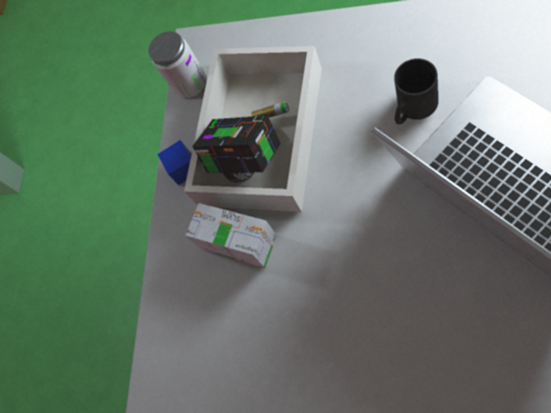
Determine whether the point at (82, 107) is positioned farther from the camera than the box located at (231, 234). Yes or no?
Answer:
Yes.
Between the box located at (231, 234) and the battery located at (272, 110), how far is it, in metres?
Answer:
0.26
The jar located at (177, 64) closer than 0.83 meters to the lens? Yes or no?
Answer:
No.
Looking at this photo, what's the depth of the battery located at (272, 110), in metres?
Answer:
1.21
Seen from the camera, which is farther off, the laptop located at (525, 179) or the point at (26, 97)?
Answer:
point at (26, 97)
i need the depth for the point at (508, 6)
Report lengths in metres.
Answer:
1.22
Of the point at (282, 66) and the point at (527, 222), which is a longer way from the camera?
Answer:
point at (282, 66)
